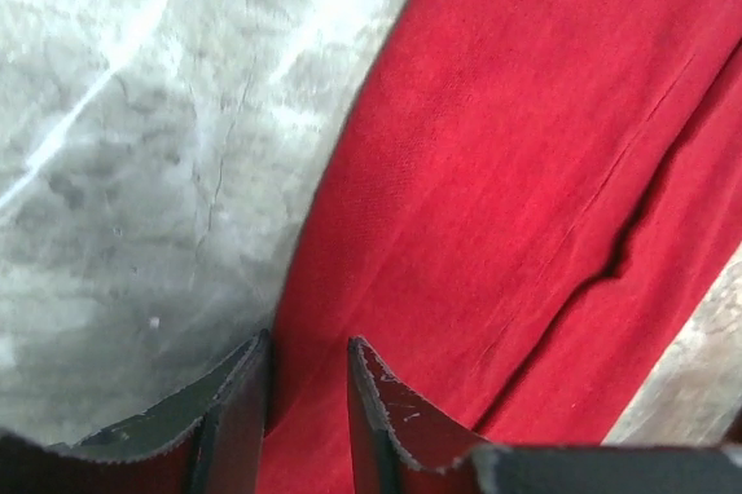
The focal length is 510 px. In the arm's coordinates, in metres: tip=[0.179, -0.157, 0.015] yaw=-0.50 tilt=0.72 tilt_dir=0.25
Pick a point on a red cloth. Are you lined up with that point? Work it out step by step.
Red cloth: pixel (525, 220)
Going straight down, the gripper lands at: (296, 337)
Offset right in the picture ≈ 0.096 m
Offset up in the picture ≈ 0.023 m
Picture right, in the arm's axes = (cos(yaw), sin(yaw)) = (cos(-0.50), sin(-0.50)) = (0.878, -0.479)
Picture up, in the arm's axes = (-sin(yaw), cos(yaw)) = (0.479, 0.878)
Move = offset right × picture right + offset up × picture up = 0.096 × (0.878, -0.479) + 0.023 × (0.479, 0.878) = (0.095, -0.026) m
Goal = tip + move = (0.179, -0.157) + (0.095, -0.026) = (0.274, -0.183) m
Length of the move = √(0.095² + (-0.026)²) = 0.098 m
Lined up (within 0.02 m)? 0.098 ≥ 0.02, so no
